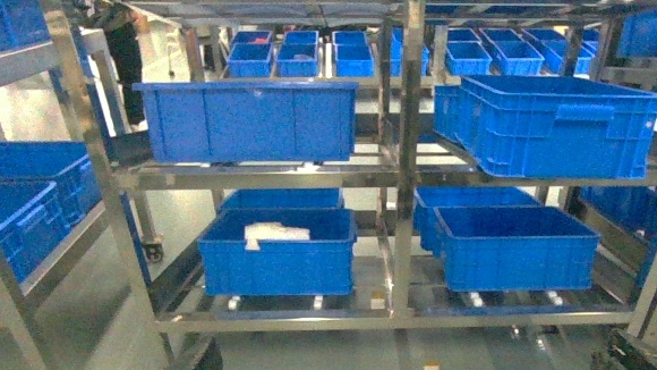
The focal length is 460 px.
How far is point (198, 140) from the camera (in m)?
1.011
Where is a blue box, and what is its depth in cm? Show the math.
Pixel: (288, 267)
Endpoints: (201, 251), (351, 251)
Size in the image = 351 - 201 = 150 px
Physical size: about 40.5 cm
Depth = focal length * physical size / size in the image = 460 * 40.5 / 150 = 124.2 cm
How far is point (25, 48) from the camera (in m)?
1.152
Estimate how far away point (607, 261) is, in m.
1.435
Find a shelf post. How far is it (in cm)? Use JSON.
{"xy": [414, 25], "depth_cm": 83.5}
